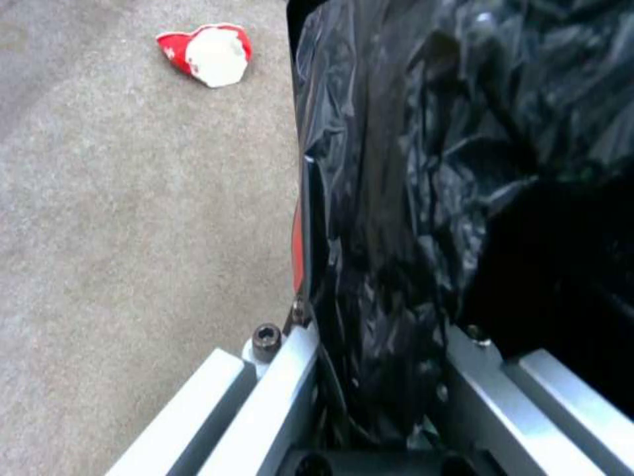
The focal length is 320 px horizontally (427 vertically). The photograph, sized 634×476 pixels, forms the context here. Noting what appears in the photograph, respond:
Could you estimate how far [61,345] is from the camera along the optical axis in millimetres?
360

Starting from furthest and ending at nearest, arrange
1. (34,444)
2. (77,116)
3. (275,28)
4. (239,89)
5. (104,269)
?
(275,28) → (239,89) → (77,116) → (104,269) → (34,444)

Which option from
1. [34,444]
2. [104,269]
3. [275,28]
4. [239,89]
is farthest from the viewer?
[275,28]

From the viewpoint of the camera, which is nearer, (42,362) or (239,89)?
(42,362)

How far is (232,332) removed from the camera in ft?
1.37

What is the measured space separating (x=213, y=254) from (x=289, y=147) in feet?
0.68

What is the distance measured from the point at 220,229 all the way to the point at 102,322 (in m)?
0.17

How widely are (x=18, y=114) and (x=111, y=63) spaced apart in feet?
0.48

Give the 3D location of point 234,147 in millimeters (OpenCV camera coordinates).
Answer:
(-141, -114, 542)

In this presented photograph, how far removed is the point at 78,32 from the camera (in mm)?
548

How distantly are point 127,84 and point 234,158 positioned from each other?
0.20 metres

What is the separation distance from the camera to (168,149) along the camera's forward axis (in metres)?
0.50

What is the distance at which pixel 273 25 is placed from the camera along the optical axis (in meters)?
0.71

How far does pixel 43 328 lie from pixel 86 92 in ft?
0.96

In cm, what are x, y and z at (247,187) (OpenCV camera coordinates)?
(-11.3, -5.9, 51.7)

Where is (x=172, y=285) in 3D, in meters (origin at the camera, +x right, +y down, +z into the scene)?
(-0.193, 0.049, 0.421)

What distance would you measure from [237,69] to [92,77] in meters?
0.23

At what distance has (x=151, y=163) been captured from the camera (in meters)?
0.49

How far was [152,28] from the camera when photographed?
0.60m

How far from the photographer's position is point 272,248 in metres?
0.48

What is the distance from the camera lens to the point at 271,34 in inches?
27.31

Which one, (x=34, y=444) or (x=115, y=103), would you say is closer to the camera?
(x=34, y=444)

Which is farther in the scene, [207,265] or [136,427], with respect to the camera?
[207,265]
